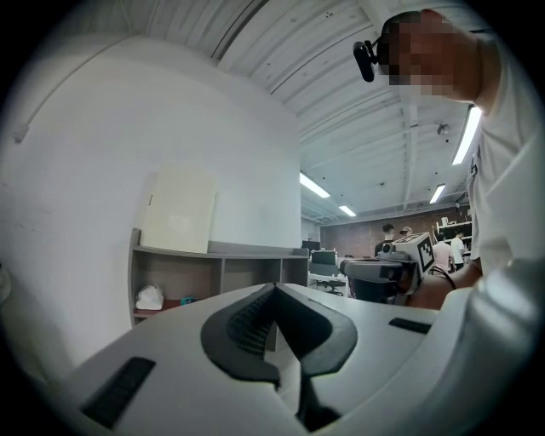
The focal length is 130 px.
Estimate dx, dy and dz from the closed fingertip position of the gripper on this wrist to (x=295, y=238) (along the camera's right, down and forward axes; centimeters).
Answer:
(16.2, 10.4, 85.7)

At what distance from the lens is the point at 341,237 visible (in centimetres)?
540.6

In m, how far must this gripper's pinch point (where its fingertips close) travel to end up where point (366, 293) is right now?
0.195

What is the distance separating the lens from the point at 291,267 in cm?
88.5

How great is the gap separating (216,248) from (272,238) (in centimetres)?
35.8

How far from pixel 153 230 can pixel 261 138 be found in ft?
3.028

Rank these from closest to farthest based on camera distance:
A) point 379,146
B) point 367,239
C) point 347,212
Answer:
point 379,146
point 347,212
point 367,239

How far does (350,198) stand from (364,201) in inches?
25.91

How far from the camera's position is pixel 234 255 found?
19.91 inches

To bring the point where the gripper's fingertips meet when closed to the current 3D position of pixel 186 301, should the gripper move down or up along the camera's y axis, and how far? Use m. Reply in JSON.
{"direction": "down", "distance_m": 0.272}

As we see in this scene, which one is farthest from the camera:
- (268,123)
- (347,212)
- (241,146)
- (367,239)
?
(367,239)

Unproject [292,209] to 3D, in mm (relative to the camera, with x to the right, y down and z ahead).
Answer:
(155, -67, 1000)

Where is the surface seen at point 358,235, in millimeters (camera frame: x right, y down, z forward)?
(3694, 742, 4966)

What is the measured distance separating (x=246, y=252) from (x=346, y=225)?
596.3cm

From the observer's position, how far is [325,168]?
2462 mm

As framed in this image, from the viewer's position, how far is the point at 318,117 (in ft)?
4.579

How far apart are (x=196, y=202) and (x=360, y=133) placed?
7.459ft

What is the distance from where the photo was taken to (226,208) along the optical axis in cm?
63.8

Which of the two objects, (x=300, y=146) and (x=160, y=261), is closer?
(x=160, y=261)

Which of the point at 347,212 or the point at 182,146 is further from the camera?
the point at 347,212

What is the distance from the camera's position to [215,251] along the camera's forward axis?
1.777ft

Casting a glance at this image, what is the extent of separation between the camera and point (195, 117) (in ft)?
1.891

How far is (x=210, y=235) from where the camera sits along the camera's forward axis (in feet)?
1.831

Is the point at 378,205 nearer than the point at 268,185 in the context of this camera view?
No

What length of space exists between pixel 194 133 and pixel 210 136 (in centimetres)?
9.5

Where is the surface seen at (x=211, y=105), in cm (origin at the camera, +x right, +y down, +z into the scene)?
(-41.4, -76.9, 65.6)

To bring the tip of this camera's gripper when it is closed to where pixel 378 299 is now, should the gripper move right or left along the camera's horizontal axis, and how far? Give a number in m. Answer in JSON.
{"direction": "right", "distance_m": 0.184}
